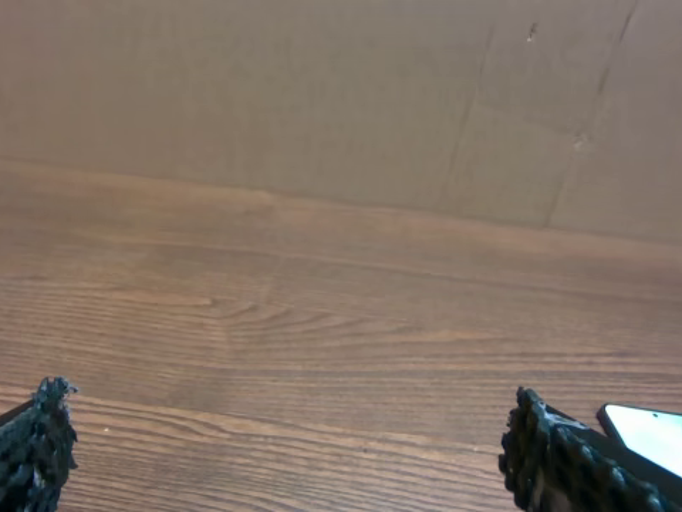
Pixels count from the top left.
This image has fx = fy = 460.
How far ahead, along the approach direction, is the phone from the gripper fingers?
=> roughly 6.3 inches
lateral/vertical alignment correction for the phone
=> right 10.3 inches, then down 7.1 inches
